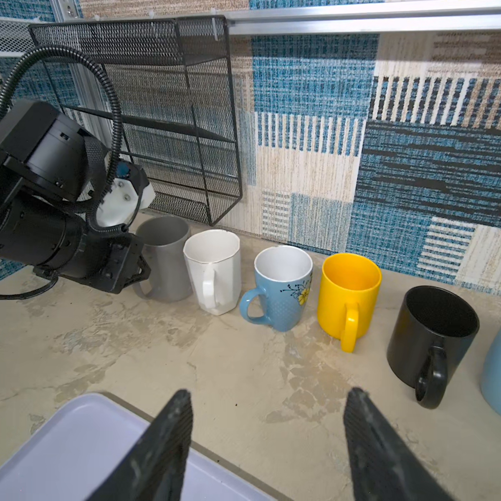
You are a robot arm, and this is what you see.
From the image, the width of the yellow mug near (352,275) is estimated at 74 mm.
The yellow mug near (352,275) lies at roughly 433 mm from the camera.
